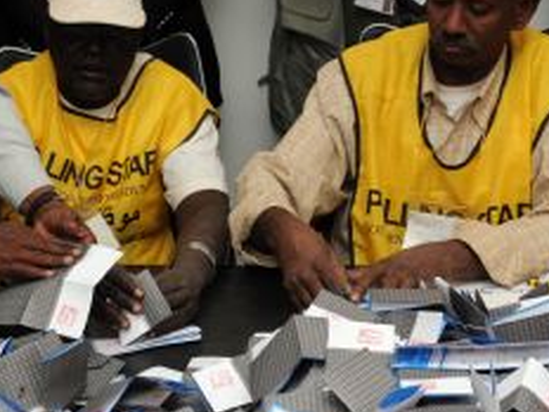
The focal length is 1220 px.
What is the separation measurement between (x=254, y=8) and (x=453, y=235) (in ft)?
6.90

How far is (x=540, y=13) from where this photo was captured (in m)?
4.23

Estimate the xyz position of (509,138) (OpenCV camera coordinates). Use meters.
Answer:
(0.48, -0.14, 2.59)

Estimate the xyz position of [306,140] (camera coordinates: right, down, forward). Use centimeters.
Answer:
(7, -14, 270)

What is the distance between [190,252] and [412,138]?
22.6 inches

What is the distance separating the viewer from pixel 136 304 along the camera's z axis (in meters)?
2.08

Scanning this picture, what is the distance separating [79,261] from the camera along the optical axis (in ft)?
6.88

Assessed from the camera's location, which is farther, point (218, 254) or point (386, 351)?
point (218, 254)

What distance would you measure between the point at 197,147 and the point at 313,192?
32 cm

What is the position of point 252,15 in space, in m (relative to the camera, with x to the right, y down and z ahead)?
(-0.08, -0.67, 4.33)

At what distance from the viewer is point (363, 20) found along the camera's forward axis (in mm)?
3506

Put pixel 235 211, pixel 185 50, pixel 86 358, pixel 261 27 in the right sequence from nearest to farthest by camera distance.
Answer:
1. pixel 86 358
2. pixel 235 211
3. pixel 185 50
4. pixel 261 27

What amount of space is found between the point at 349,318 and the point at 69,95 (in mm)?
1089

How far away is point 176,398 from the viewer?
185 centimetres

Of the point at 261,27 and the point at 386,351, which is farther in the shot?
the point at 261,27

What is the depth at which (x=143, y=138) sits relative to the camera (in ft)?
9.18

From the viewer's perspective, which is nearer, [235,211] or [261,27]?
[235,211]

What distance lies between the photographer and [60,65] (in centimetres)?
277

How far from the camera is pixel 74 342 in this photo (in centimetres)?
186

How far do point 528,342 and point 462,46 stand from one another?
83cm

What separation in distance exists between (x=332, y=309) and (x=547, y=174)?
2.41ft

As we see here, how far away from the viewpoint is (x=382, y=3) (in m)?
3.44

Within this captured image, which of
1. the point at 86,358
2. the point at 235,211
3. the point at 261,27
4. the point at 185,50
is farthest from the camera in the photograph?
the point at 261,27
